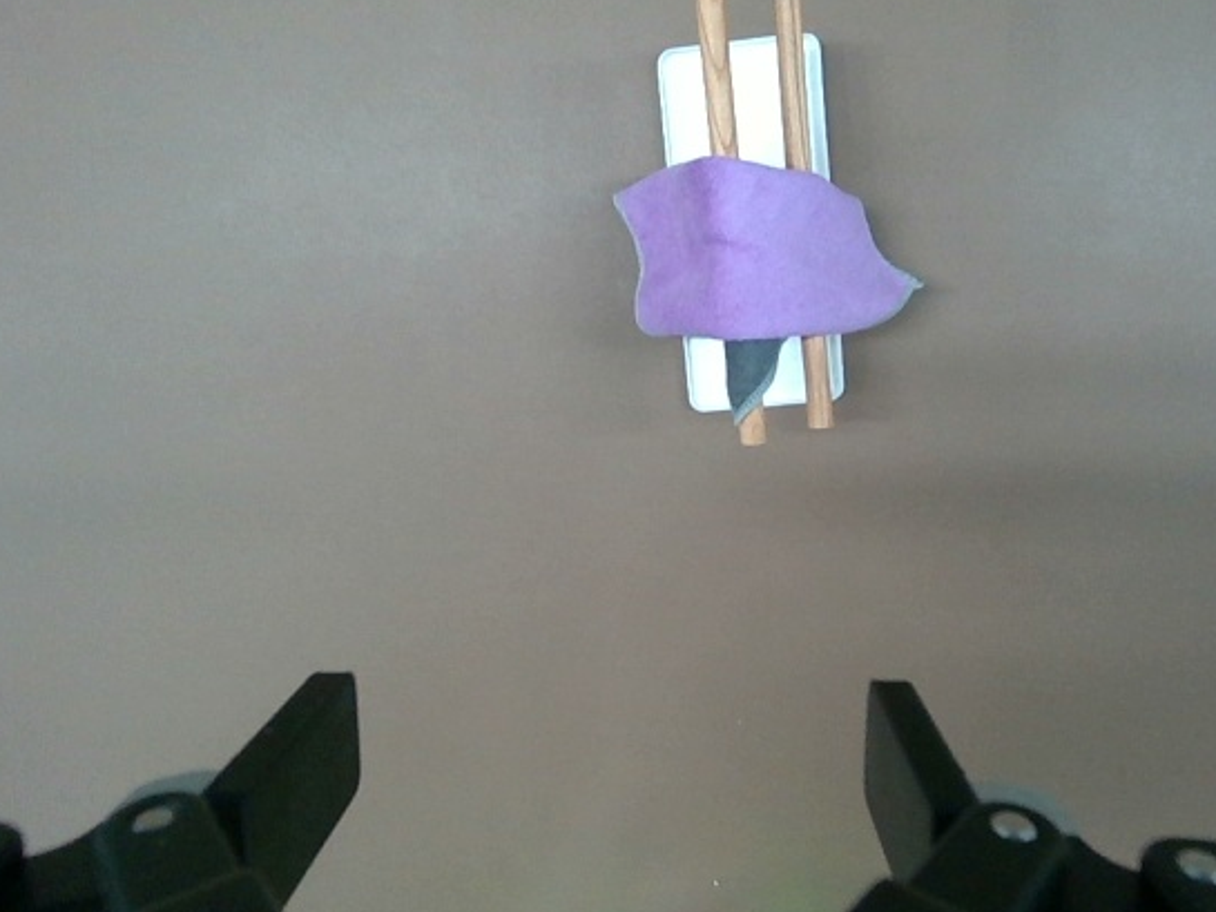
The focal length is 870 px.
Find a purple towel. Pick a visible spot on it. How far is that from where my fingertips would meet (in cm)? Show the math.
Where the fingertips would meet: at (615, 728), depth ≈ 16.4 cm
Purple towel: at (755, 248), depth ≈ 44.9 cm
Ahead = object depth - fingertip depth = 44.9 - 16.4 = 28.5 cm
Right of the fingertips ≈ 5.5 cm
Down from the fingertips ≈ -14.2 cm
Total distance = sqrt(ahead^2 + right^2 + down^2) = sqrt(28.5^2 + 5.5^2 + (-14.2)^2) = 32.3 cm
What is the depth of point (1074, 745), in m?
0.628
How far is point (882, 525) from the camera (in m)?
0.611
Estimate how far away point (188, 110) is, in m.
0.593
